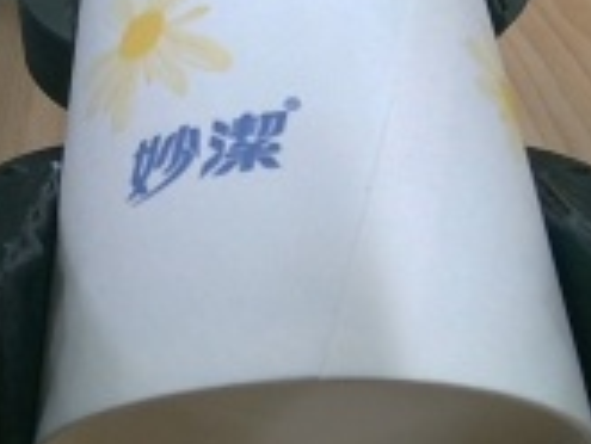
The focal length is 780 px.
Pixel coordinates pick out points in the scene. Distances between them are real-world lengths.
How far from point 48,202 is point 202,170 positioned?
0.023m

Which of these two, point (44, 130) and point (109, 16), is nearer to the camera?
point (109, 16)

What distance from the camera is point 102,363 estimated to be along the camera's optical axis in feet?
0.224

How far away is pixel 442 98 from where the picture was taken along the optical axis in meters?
0.076

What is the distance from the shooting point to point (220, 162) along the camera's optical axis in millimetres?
70

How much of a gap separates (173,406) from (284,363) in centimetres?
1.1

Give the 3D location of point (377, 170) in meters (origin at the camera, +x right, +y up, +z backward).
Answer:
(0.007, 0.005, -0.069)

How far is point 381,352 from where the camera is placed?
0.208 ft

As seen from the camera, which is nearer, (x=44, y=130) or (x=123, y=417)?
(x=123, y=417)

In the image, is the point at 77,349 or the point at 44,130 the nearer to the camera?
the point at 77,349

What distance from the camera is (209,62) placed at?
0.074 meters

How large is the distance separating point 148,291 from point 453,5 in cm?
4.4

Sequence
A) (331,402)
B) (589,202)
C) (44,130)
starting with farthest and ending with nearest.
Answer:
(44,130) → (589,202) → (331,402)

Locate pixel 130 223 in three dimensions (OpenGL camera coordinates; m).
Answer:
(-0.015, 0.000, -0.072)

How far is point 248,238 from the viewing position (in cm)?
6.7

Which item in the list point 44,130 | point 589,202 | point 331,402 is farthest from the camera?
point 44,130

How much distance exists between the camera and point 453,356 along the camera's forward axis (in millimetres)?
65

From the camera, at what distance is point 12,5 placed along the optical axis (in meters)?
0.308

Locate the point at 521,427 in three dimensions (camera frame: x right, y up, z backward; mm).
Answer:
(20, -18, -74)

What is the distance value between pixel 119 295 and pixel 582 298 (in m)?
0.046

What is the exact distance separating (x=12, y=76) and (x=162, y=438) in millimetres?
243

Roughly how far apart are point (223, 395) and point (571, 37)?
264 millimetres

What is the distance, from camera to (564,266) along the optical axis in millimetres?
85
